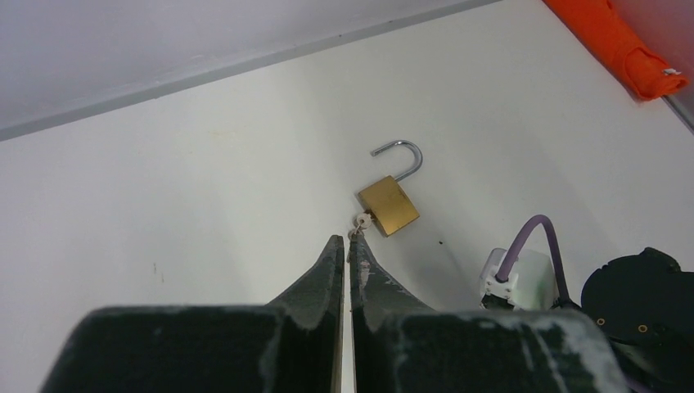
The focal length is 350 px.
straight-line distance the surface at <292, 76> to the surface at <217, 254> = 28 centimetres
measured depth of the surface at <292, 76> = 53 centimetres
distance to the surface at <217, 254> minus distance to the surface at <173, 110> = -7 centimetres
